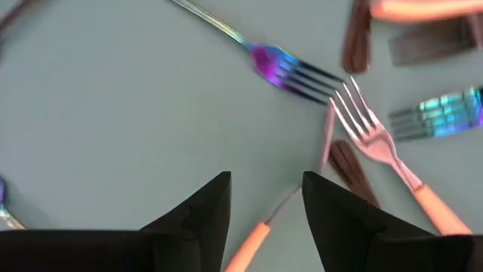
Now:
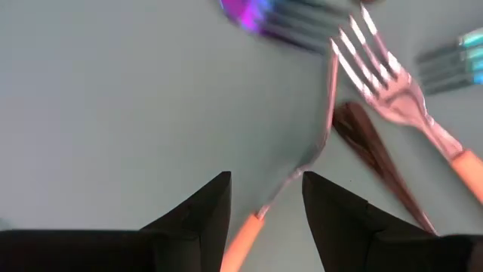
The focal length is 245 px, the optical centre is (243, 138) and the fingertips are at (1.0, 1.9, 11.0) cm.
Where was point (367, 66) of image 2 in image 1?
[354, 116]
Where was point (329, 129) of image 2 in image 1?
[325, 160]
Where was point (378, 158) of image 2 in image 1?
[360, 187]
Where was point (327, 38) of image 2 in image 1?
[327, 95]
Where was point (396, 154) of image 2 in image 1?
[374, 184]
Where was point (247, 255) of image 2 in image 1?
[254, 257]
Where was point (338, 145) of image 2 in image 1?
[330, 173]
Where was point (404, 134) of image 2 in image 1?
[379, 169]
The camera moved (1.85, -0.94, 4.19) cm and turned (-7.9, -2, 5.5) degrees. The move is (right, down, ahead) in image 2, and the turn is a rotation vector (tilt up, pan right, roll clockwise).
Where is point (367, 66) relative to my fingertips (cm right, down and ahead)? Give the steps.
Same point in image 1: (354, 116)
Lens distortion: small
With the camera's turn undone = (354, 116) rotated by (7.9, 2, -5.5) degrees = (363, 69)
Disparity in x = 363 - 367 = -4 px, too small to triangulate
Estimated depth ≈ 12.8 cm
Right of the camera = (x - centre x) × depth / focal length = (367 - 243) × 12.8 / 245 = 6.5 cm
Down from the camera = (y - centre y) × depth / focal length = (66 - 138) × 12.8 / 245 = -3.8 cm
From the fingertips = (right, down, depth) - fingertips = (6.5, -3.8, 12.8) - (1.0, 1.9, 11.0) = (5.5, -5.7, 1.8) cm
Between the fingers? no
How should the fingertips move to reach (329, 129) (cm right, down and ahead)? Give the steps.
Same point in image 1: (325, 160)
Lens distortion: small
With the camera's turn undone = (325, 160) rotated by (7.9, 2, -5.5) degrees = (335, 118)
Disparity in y = 118 - 129 = -11 px
Pixels from centre = 118 - 138 = -20 px
Depth = (focal length × move down - pixels from centre × move ahead) / disparity = (245 × (-0.94) - (-20) × 4.19) / (-11) = (-230.3 - (-83.8)) / (-11) = -146.5 / (-11) = 13.3 cm
Right of the camera = (x - centre x) × depth / focal length = (329 - 243) × 13.3 / 245 = 4.7 cm
Down from the camera = (y - centre y) × depth / focal length = (129 - 138) × 13.3 / 245 = -0.5 cm
From the fingertips = (right, down, depth) - fingertips = (4.7, -0.5, 13.3) - (1.0, 1.9, 11.0) = (3.7, -2.4, 2.3) cm
Between the fingers? no
